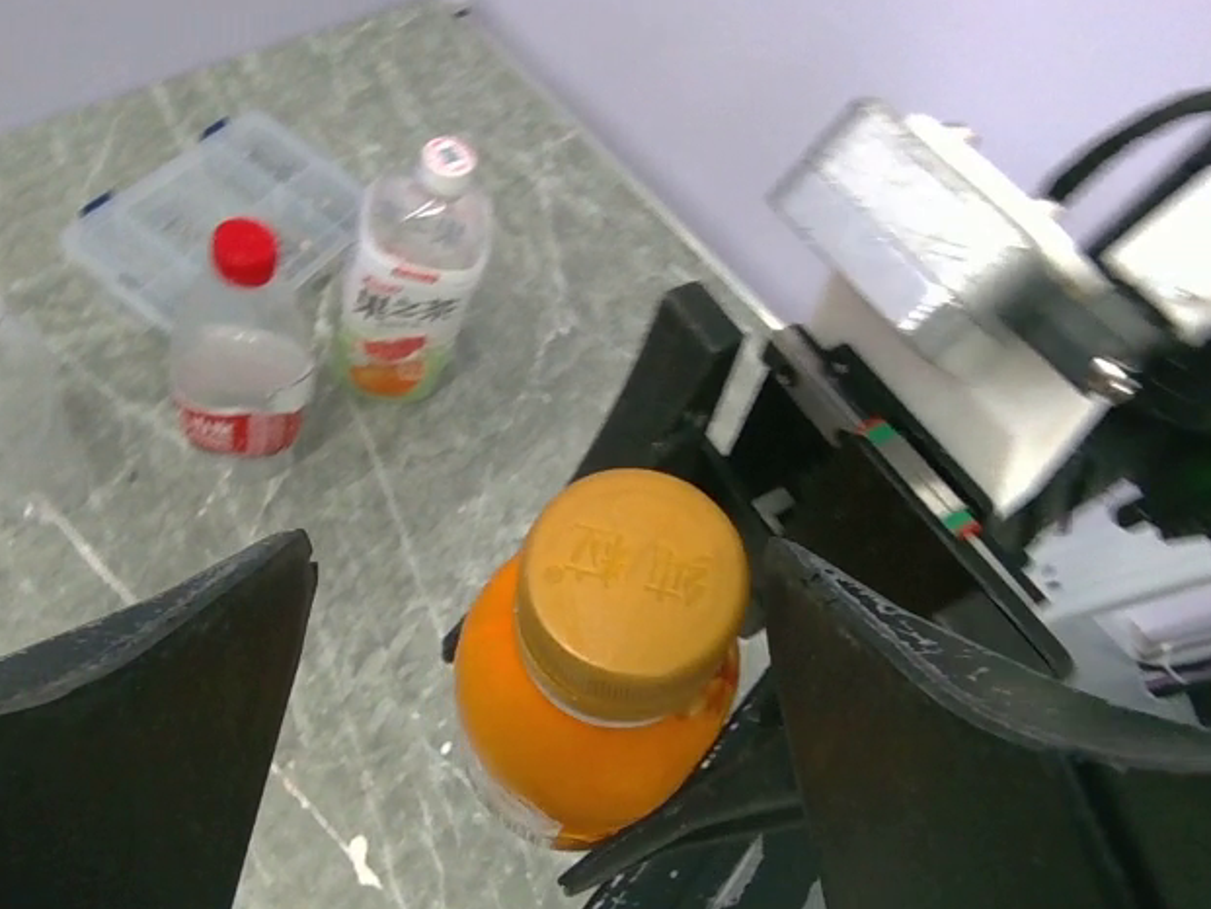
Edge to edge, how wide is the white-labelled bottle, in inches?
=> 3.1
Looking at this photo, what's the depth of the white-labelled bottle, in inches?
=> 20.2
Work out how far the cap is from the camera's viewpoint. Answer in inches.
=> 5.5
